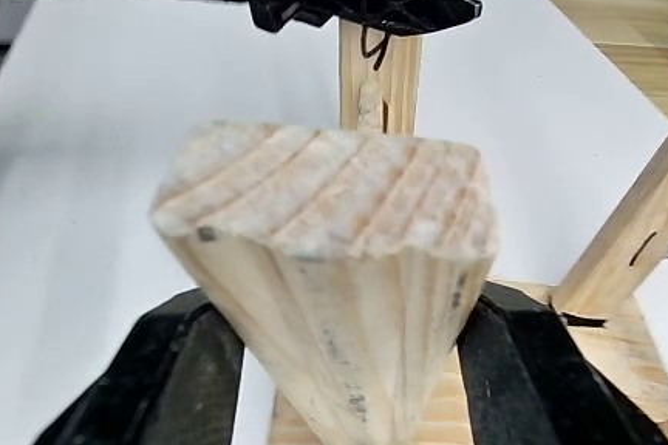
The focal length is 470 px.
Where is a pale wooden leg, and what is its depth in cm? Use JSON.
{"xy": [340, 246], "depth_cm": 6.4}
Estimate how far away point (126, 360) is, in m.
0.066
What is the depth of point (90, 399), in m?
0.061
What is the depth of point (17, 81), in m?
0.424
